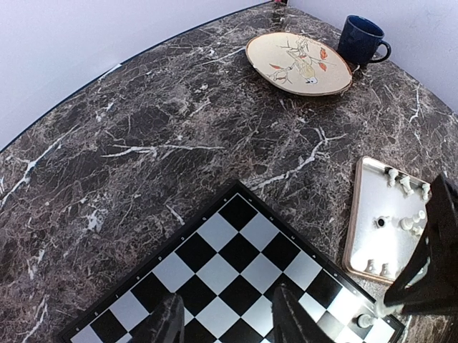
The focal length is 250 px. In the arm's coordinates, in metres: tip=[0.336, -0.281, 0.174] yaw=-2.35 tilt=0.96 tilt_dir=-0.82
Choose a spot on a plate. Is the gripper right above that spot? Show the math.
Plate: at (298, 63)
Going straight down, the gripper lands at: (220, 304)
Offset right in the picture ≈ 0.147 m
Offset up in the picture ≈ 0.384 m
Picture right, in the arm's axes = (cos(yaw), sin(yaw)) = (cos(-2.35), sin(-2.35)) = (-0.703, -0.711)
Picture up, in the arm's axes = (-sin(yaw), cos(yaw)) = (0.711, -0.703)
Move = offset right * picture right + offset up * picture up = 0.147 * (-0.703, -0.711) + 0.384 * (0.711, -0.703) = (0.170, -0.374) m
Target = tip + move = (0.336, -0.281) + (0.170, -0.374) = (0.506, -0.655) m
Length of the move = sqrt(0.170^2 + (-0.374)^2) = 0.411 m
Lined up (within 0.02 m)? 0.411 >= 0.02, so no
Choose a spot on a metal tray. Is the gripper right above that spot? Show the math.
Metal tray: at (373, 246)
Going straight down, the gripper lands at: (220, 304)
Offset right in the picture ≈ 0.193 m
Offset up in the picture ≈ 0.051 m
Picture right, in the arm's axes = (cos(yaw), sin(yaw)) = (cos(-2.35), sin(-2.35)) = (-0.703, -0.711)
Picture up, in the arm's axes = (-sin(yaw), cos(yaw)) = (0.711, -0.703)
Move = offset right * picture right + offset up * picture up = 0.193 * (-0.703, -0.711) + 0.051 * (0.711, -0.703) = (-0.099, -0.173) m
Target = tip + move = (0.336, -0.281) + (-0.099, -0.173) = (0.237, -0.454) m
Length of the move = sqrt((-0.099)^2 + (-0.173)^2) = 0.199 m
Lined up (within 0.02 m)? 0.199 >= 0.02, so no
